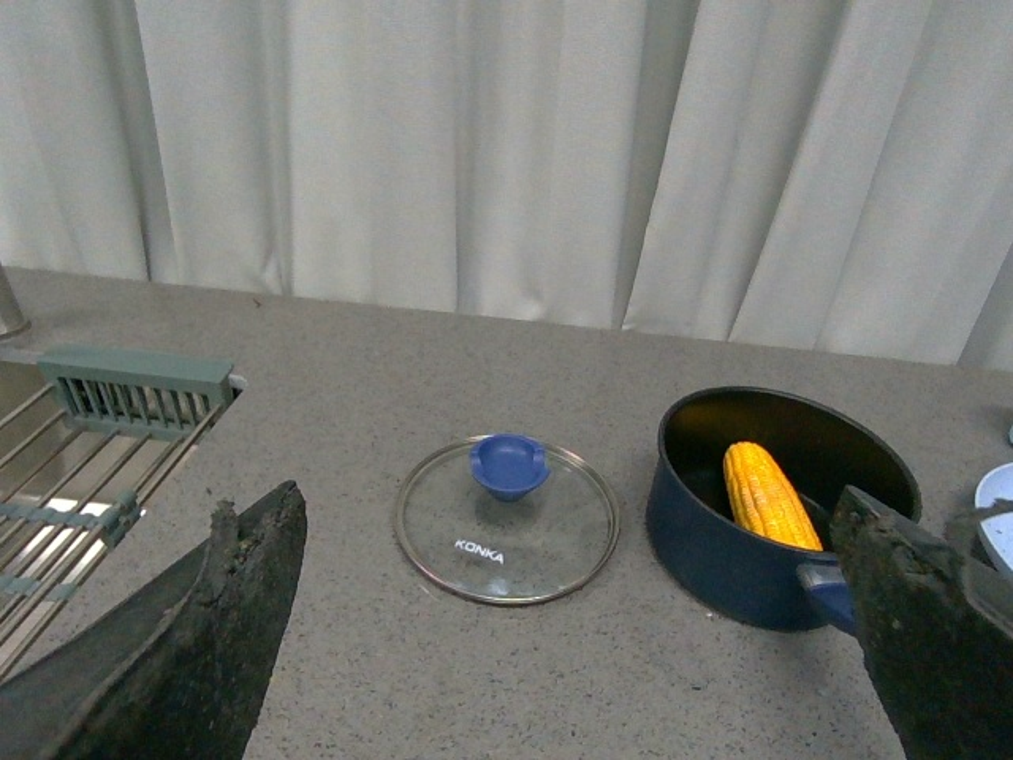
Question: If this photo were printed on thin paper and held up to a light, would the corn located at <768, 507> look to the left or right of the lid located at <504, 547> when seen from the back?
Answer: left

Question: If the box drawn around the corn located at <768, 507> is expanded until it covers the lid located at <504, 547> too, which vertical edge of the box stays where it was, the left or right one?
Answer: right

